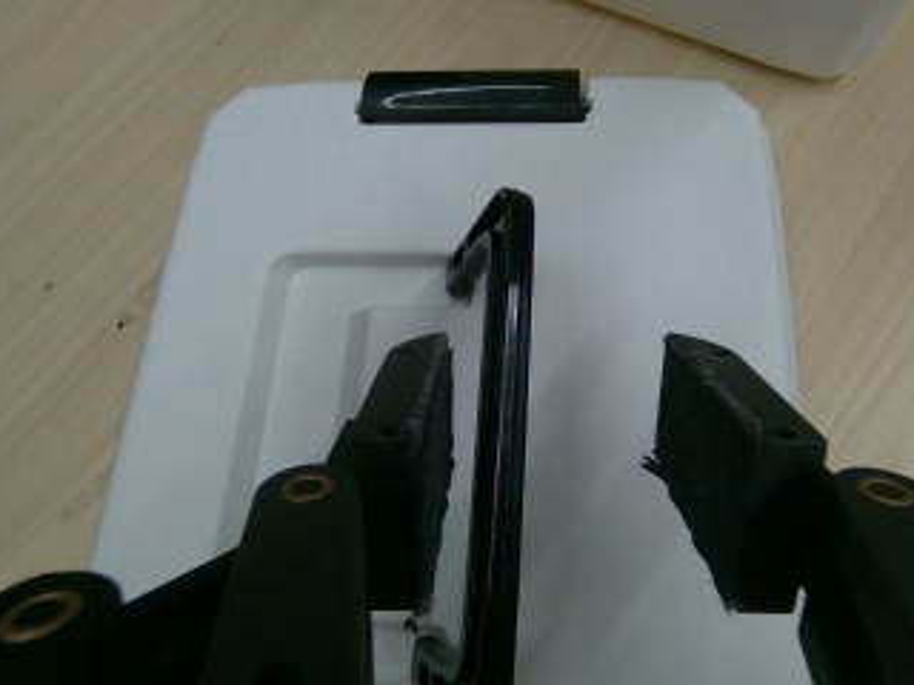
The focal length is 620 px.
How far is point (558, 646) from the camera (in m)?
0.143
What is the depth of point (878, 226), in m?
0.194
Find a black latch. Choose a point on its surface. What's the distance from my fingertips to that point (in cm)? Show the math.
Where the fingertips would meet: at (555, 384), depth ≈ 11.4 cm
Black latch: at (469, 95), depth ≈ 18.5 cm
Forward = object depth - fingertip depth = 18.5 - 11.4 = 7.1 cm
Right of the fingertips ≈ -1.9 cm
Down from the fingertips ≈ -8.1 cm
Total distance = √(forward² + right² + down²) = √(7.1² + (-1.9)² + (-8.1)²) = 10.9 cm
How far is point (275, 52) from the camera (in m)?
0.239
